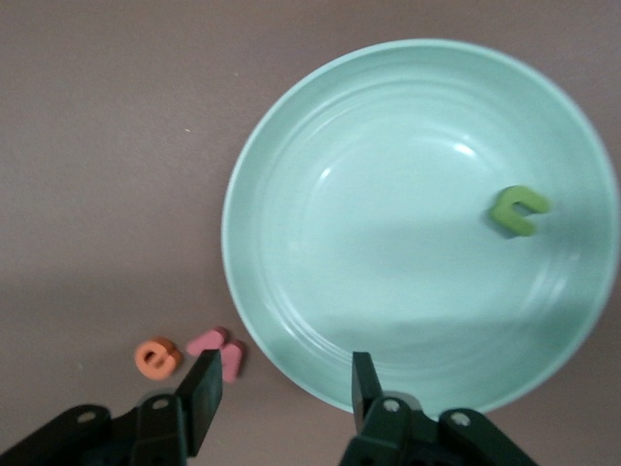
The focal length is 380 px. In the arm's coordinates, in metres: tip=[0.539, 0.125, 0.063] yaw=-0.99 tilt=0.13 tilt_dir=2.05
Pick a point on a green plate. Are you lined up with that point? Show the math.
Green plate: at (363, 245)
Where the gripper would land: (306, 325)
Gap right in the picture ~ 0.033 m
Gap up in the picture ~ 0.047 m
Picture right, in the arm's axes = (cos(yaw), sin(yaw)) = (cos(-0.99), sin(-0.99)) = (0.549, -0.836)
Picture up, in the arm's axes = (-sin(yaw), cos(yaw)) = (0.836, 0.549)
Move = gap right * picture right + gap up * picture up = 0.033 * (0.549, -0.836) + 0.047 * (0.836, 0.549) = (0.057, -0.002) m
Goal = tip + move = (0.539, 0.125) + (0.057, -0.002) = (0.596, 0.123) m
Length of the move = sqrt(0.057**2 + (-0.002)**2) = 0.057 m
Lined up (within 0.02 m)? 0.057 >= 0.02, so no
